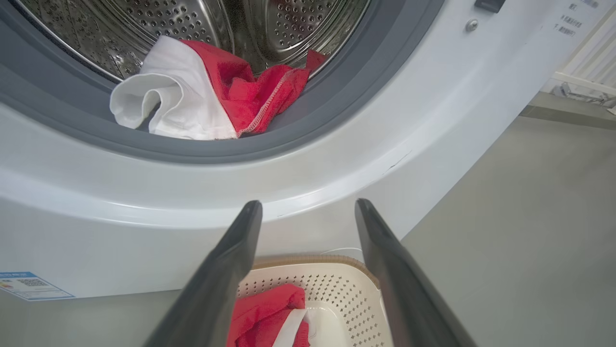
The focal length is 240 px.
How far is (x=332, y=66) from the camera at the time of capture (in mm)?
190

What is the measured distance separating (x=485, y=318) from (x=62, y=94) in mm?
757

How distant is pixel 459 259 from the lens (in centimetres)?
58.3

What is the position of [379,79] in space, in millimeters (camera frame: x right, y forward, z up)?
(60, 198, 91)

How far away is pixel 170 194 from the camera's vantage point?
0.25m

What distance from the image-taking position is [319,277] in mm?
404

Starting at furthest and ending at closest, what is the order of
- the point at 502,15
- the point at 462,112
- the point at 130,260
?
1. the point at 130,260
2. the point at 462,112
3. the point at 502,15

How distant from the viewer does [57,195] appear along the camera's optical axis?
0.21 metres

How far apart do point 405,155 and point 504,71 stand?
0.358 feet

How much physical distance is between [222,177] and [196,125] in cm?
5.8

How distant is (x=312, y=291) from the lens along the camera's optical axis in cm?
43.1

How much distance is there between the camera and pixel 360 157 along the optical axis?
25.9cm

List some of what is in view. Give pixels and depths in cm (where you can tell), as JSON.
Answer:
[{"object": "red-and-white garment", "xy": [202, 97], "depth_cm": 21.8}, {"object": "drum", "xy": [288, 29]}]

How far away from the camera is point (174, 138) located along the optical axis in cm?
21.1

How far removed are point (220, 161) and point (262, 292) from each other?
10.06 inches

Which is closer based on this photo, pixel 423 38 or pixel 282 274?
pixel 423 38

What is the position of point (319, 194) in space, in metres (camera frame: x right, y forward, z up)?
(0.012, 0.280, -0.010)

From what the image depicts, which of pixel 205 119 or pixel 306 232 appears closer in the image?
pixel 205 119
